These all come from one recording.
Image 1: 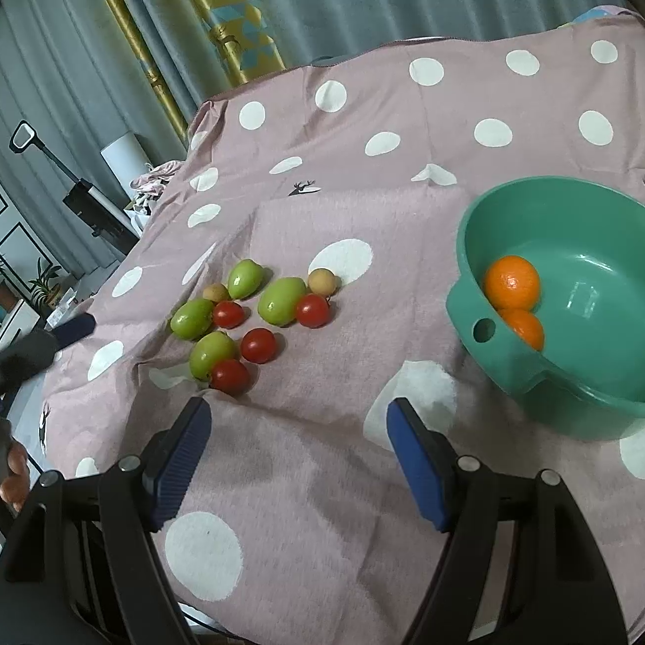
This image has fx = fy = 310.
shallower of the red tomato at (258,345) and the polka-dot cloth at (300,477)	the polka-dot cloth
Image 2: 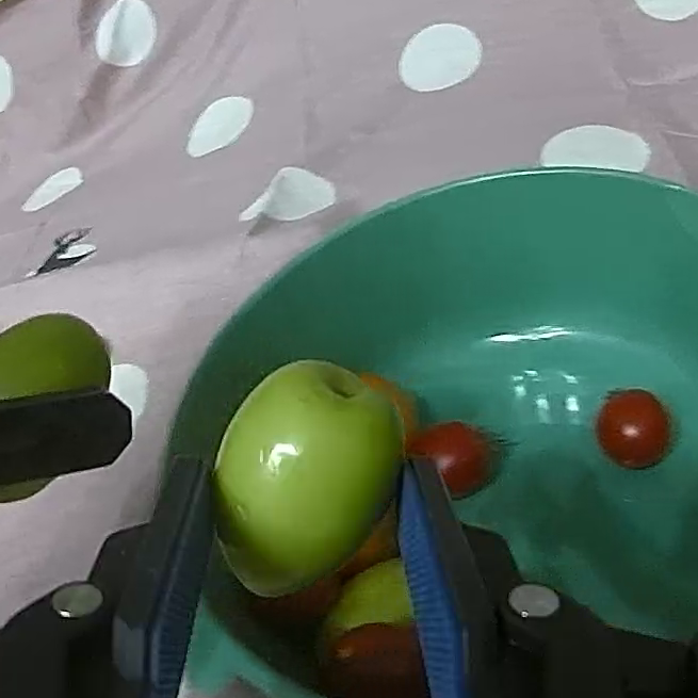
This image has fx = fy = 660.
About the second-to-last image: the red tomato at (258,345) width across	32 mm
